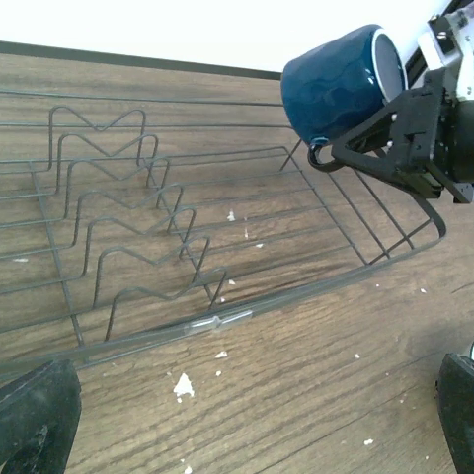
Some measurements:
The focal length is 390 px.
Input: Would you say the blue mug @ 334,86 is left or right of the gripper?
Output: right
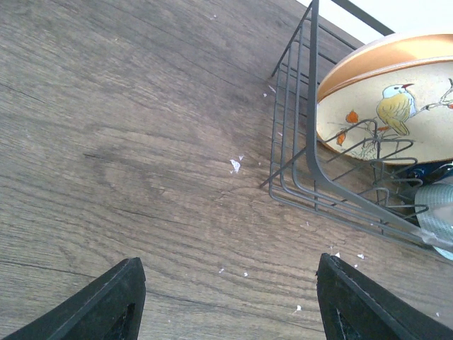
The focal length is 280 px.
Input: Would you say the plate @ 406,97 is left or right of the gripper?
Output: right
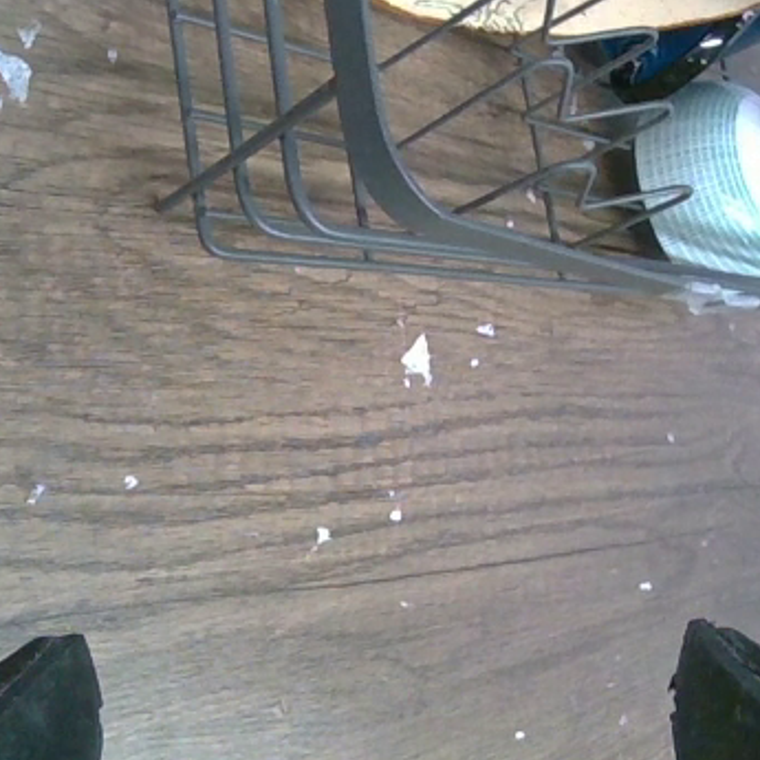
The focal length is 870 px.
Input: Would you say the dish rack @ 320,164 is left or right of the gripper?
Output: left
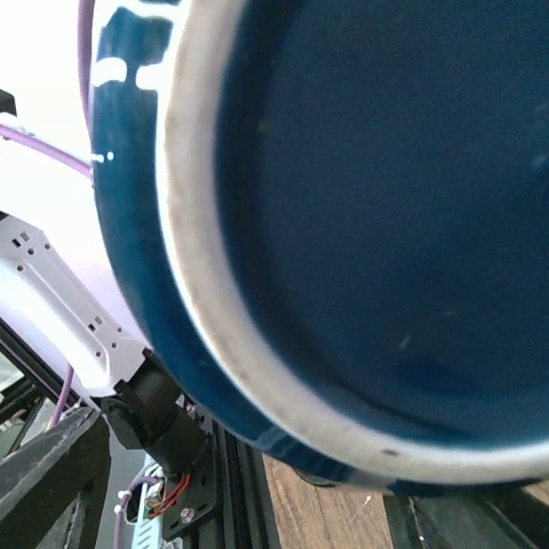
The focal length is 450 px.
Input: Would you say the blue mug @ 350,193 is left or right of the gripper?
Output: right
